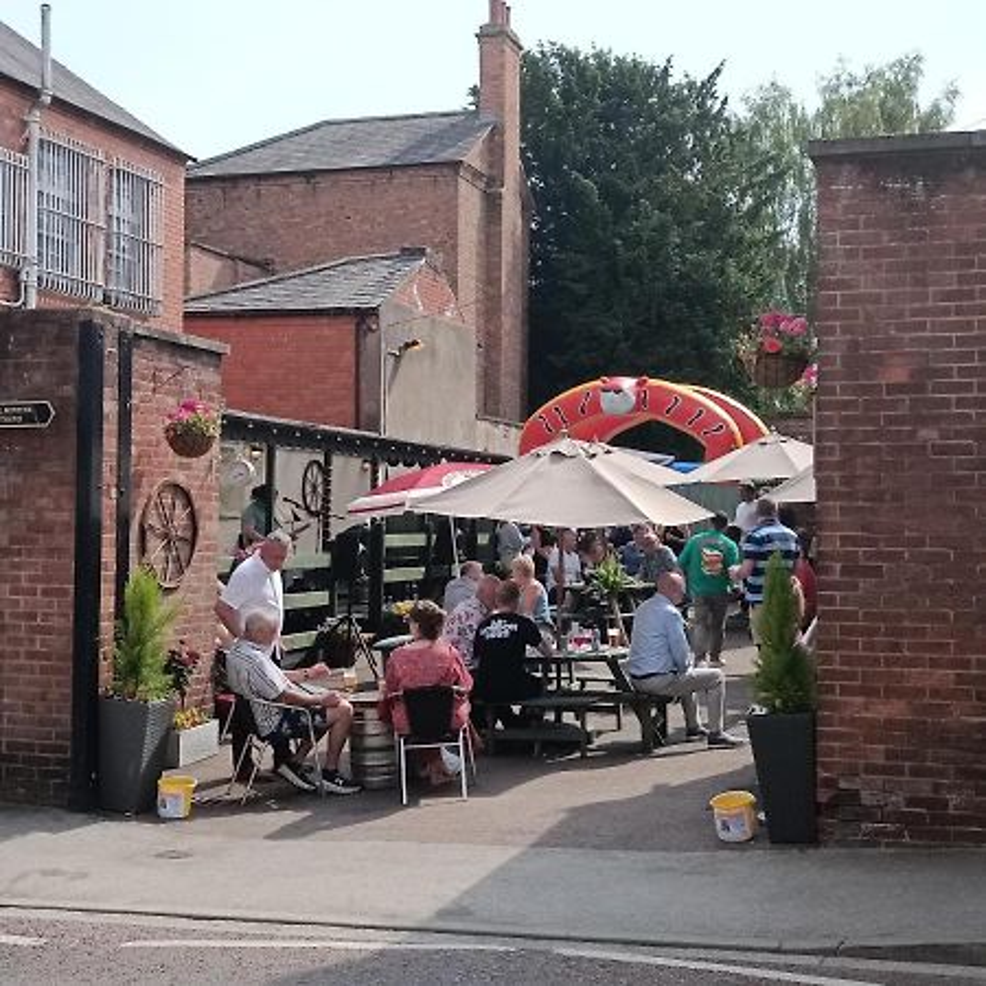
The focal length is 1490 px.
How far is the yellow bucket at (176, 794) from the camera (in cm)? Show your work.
Edge pixels: (176, 773), (176, 820)
Real size ~ 29.7 cm
Size in the image = 820 - 773 = 47 px
Depth = focal length * real size / size in the image = 1490 * 29.7 / 47 = 941.6 cm
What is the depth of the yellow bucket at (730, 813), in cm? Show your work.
Edge pixels: (733, 790), (733, 844)
Real size ~ 30.6 cm
Size in the image = 844 - 790 = 54 px
Depth = focal length * real size / size in the image = 1490 * 30.6 / 54 = 844.3 cm
